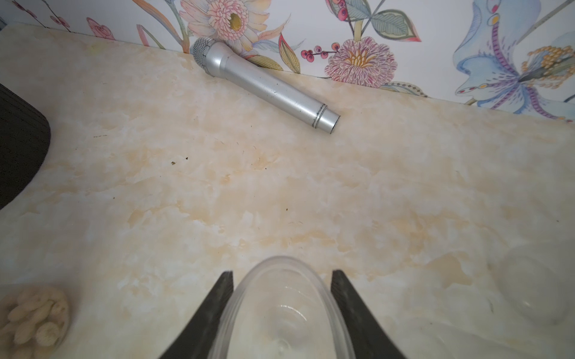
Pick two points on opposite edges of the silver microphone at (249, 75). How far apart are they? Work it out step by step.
Real size ≈ 22.7 cm
Opposite edges: (193, 47), (338, 119)
Size in the image = √((338 − 193)² + (119 − 47)²) = 162 px
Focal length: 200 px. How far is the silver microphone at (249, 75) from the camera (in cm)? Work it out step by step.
Depth = focal length × real size / size in the image = 200 × 22.7 / 162 = 28.0 cm
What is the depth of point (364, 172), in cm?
24.9
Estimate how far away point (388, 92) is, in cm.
29.3
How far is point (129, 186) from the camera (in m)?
0.26
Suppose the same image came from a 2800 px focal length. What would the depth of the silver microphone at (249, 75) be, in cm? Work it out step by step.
Depth = focal length × real size / size in the image = 2800 × 22.7 / 162 = 392.3 cm
